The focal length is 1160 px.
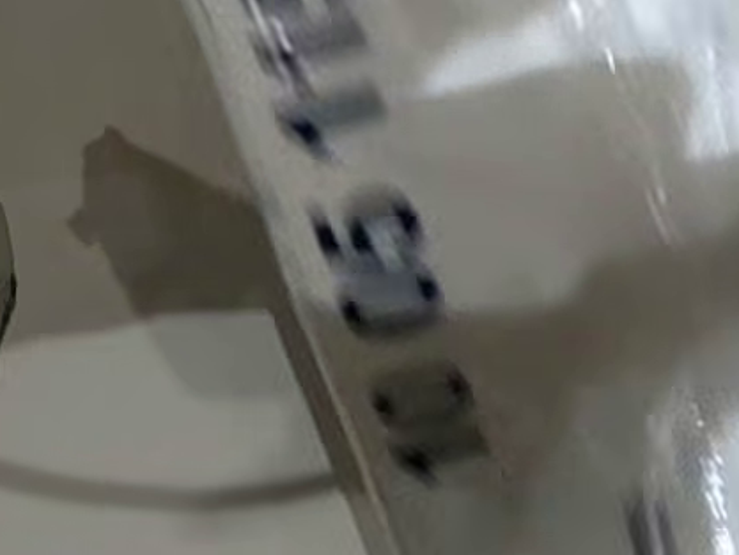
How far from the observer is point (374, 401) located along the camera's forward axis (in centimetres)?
13.2

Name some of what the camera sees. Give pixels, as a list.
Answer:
- packet (667, 268)

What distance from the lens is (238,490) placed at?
193 millimetres

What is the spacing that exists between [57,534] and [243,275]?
0.203 feet

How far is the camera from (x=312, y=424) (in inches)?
7.36

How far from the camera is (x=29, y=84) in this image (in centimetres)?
15.0

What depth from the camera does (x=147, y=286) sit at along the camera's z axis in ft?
0.553

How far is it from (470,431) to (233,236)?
0.166 ft

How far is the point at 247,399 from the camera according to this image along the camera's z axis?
0.183m

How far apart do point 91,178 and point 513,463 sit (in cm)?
7.0

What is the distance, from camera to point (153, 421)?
18.3 cm

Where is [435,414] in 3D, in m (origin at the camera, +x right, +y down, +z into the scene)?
(0.007, 0.016, 0.132)

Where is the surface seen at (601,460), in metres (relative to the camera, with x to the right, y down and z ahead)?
(0.027, 0.022, 0.137)

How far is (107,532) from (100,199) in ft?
0.215

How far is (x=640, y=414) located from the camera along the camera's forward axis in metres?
0.135
